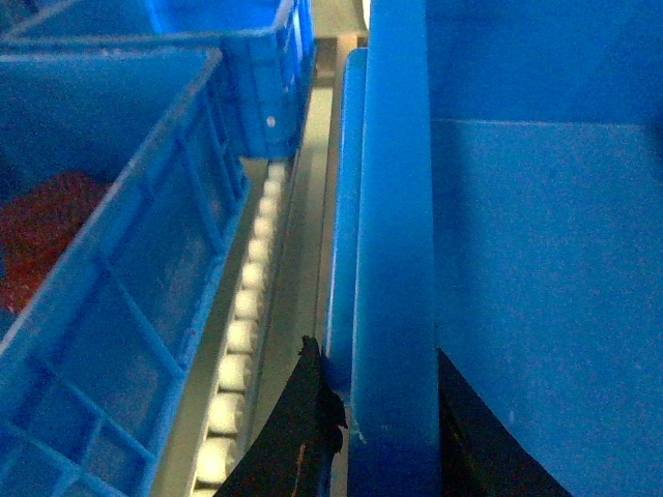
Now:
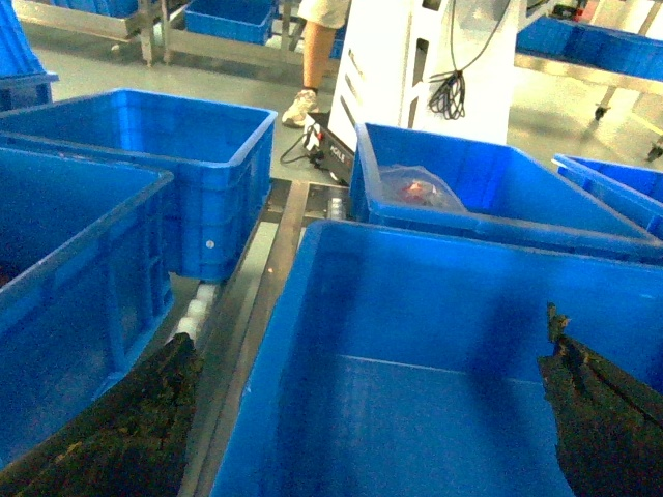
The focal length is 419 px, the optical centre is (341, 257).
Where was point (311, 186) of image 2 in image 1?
[358, 39]
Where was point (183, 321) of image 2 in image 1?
[263, 201]
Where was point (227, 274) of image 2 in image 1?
[293, 150]
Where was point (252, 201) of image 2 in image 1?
[301, 67]
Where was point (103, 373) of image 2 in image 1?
[207, 255]
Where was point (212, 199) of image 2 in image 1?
[264, 71]
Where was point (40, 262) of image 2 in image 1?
[132, 164]
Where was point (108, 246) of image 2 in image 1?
[182, 140]
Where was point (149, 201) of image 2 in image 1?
[205, 85]
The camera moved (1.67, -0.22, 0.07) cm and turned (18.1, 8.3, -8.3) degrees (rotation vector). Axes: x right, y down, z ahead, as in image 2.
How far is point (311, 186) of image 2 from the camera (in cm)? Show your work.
Match in image 1: (358, 39)
Lens distortion: small
Without the rotation = (358, 39) rotated by (-18.1, -8.3, 8.3) degrees = (317, 187)
Shift in x = 317 - 311 = 6 px, too small to triangulate
Depth by eye: about 97.7 cm
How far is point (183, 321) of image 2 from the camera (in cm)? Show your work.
Match in image 1: (263, 201)
Lens distortion: small
Without the rotation = (263, 201) rotated by (-18.1, -8.3, 8.3) degrees = (197, 319)
Shift in x = 197 - 183 = 14 px
Pixels from centre = 197 - 341 = -144 px
Depth = (focal length * move right - pixels from centre * move ahead) / shift = (419 * 1.67 - (-144) * 0.07) / 14 = (699.73 - (-10.08)) / 14 = 709.81 / 14 = 50.7 cm
